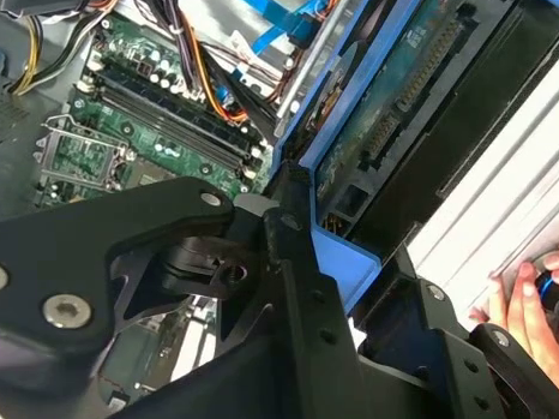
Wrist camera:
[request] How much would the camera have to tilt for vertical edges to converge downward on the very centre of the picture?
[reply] 27°.
